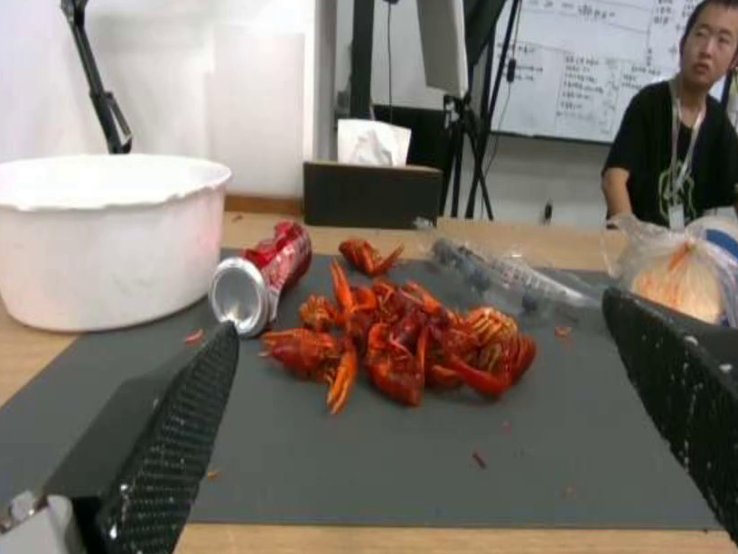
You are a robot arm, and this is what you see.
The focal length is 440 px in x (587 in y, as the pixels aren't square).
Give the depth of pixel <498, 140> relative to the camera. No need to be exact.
Around 107 inches.
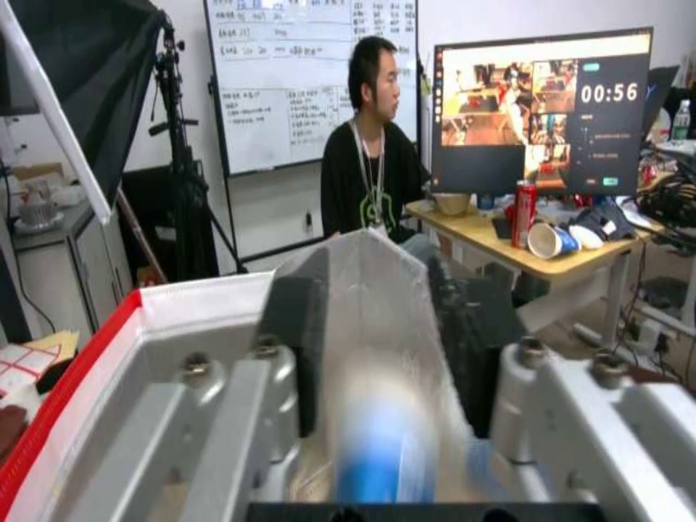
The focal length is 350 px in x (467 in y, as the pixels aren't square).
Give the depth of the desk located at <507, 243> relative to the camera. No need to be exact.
Around 46 inches.
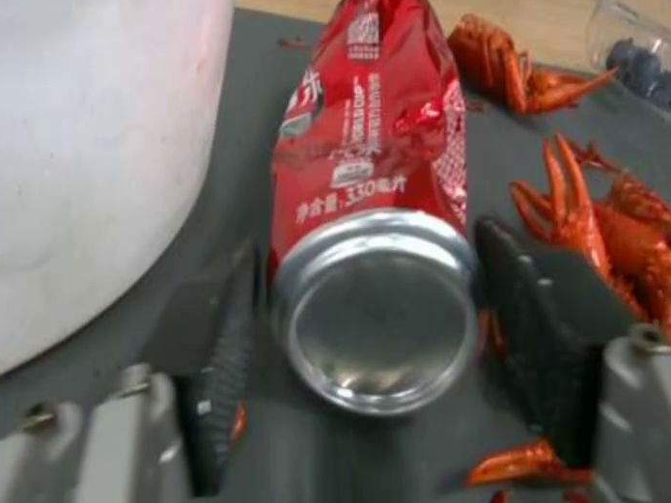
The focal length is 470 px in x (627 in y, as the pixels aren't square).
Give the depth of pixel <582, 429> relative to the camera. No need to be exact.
Around 3 inches.
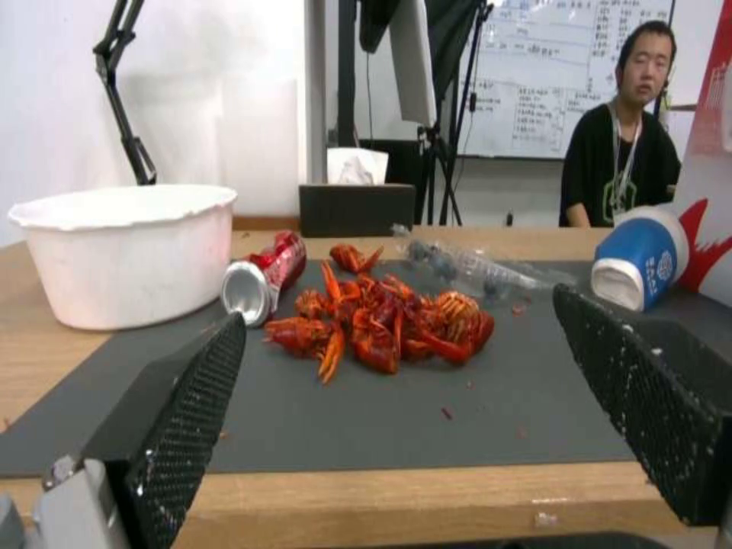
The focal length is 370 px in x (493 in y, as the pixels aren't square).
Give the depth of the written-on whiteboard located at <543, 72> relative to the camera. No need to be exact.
Around 96 inches.
